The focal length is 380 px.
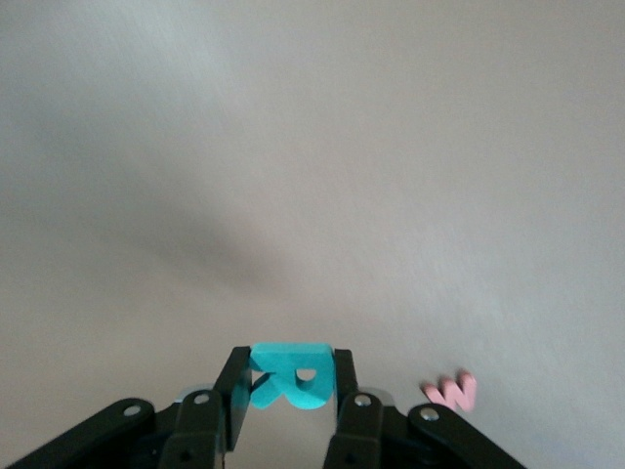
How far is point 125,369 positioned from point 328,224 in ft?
0.576

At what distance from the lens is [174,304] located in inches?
10.25

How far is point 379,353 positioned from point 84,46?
0.283m

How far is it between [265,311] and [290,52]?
0.568ft

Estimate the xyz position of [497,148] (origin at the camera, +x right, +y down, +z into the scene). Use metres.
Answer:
(0.124, -0.062, 0.256)

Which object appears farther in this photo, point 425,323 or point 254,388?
point 425,323

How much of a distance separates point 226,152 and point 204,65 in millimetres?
57

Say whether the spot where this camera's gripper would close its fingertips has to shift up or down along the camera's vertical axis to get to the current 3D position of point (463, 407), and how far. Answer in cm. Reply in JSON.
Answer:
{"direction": "down", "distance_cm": 6.0}

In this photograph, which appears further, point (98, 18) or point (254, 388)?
point (98, 18)

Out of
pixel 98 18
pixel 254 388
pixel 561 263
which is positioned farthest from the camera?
pixel 561 263

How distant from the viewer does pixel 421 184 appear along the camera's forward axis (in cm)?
25.7

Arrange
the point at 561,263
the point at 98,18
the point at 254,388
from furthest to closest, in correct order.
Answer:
1. the point at 561,263
2. the point at 98,18
3. the point at 254,388

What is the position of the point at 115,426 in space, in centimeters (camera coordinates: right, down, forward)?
(-5.4, 5.1, 10.1)

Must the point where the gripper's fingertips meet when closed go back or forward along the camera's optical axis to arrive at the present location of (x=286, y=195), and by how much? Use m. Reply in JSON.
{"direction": "forward", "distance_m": 0.090}

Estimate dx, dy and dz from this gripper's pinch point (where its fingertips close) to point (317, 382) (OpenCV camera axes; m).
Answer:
(0.011, -0.005, -0.013)

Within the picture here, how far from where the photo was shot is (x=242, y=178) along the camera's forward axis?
0.827 feet

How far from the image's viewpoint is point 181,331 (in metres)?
0.263

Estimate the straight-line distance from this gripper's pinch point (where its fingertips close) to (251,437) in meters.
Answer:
0.142

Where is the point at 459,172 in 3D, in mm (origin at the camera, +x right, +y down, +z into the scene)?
(98, -45, 257)

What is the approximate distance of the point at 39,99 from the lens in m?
0.242

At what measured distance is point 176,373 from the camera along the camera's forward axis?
26.6 centimetres

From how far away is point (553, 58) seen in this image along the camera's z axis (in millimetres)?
251

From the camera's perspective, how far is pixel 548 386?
10.87 inches

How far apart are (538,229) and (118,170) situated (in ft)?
0.948

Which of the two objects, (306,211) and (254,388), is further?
(306,211)

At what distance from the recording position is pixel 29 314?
25.7 cm

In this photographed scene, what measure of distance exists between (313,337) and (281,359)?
120 millimetres
